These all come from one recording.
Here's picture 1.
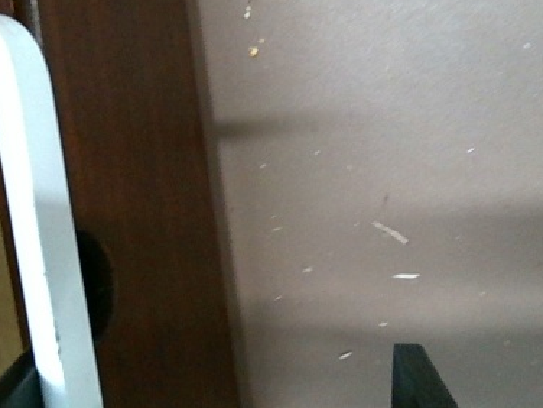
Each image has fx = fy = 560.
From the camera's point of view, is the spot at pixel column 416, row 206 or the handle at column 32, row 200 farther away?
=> spot at pixel column 416, row 206
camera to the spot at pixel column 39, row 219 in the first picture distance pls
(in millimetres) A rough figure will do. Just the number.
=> 128
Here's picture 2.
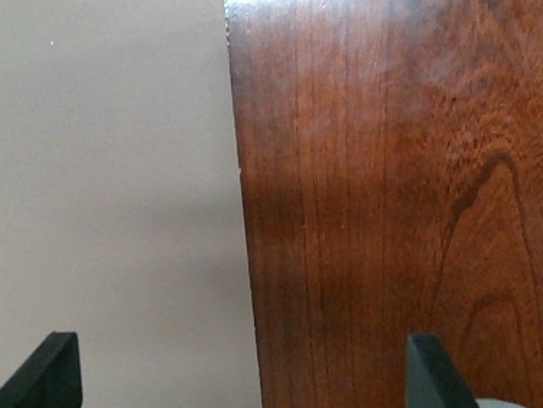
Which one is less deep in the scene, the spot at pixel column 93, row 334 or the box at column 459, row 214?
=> box at column 459, row 214
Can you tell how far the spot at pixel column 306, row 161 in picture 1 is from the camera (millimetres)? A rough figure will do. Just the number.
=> 260
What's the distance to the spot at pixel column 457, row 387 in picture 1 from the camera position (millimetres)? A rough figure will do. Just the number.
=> 257
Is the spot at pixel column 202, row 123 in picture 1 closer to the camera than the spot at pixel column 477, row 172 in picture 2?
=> yes
